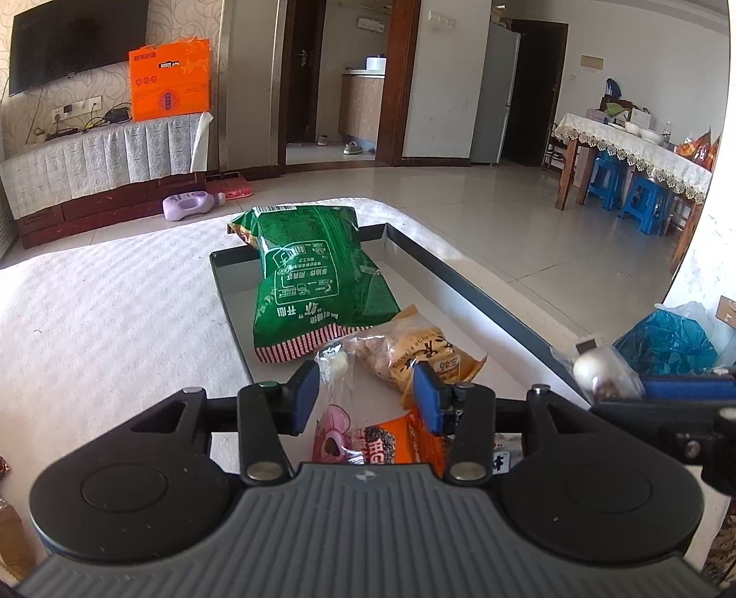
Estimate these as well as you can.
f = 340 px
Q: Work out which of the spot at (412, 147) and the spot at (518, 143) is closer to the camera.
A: The spot at (412, 147).
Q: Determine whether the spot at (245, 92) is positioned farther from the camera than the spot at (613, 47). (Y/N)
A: N.
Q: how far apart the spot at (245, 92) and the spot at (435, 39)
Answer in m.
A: Around 1.56 m.
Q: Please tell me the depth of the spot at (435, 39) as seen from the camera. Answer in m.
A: Around 2.18 m.
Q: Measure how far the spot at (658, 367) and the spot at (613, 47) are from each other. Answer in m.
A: Around 4.30 m.
